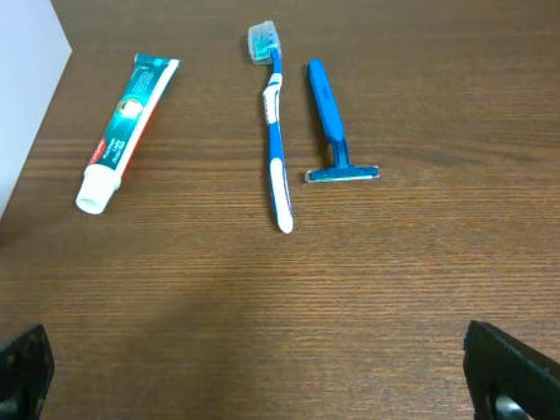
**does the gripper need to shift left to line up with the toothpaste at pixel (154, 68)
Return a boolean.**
True

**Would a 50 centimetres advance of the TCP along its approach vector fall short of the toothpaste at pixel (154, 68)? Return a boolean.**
False

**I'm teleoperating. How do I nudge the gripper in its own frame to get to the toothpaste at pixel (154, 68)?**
Left: 7.2 centimetres, up: 3.2 centimetres, forward: 25.0 centimetres

